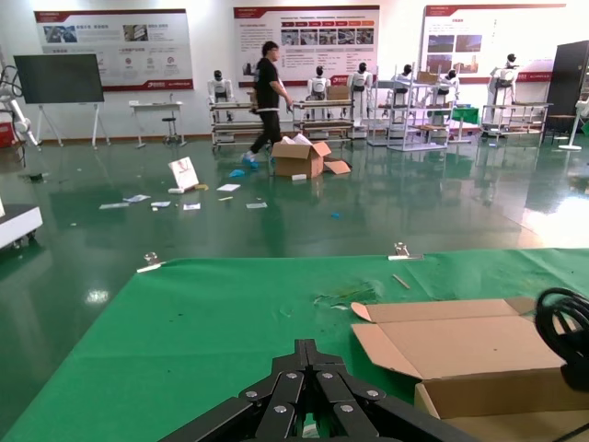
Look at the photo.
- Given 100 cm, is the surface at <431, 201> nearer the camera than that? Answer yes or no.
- no
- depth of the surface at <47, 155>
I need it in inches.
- about 211.1 in
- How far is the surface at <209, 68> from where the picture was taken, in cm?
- about 560.3 cm
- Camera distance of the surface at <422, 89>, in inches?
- about 211.3 in
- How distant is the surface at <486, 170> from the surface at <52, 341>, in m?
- about 4.511 m
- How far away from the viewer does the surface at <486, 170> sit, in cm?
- about 432.3 cm
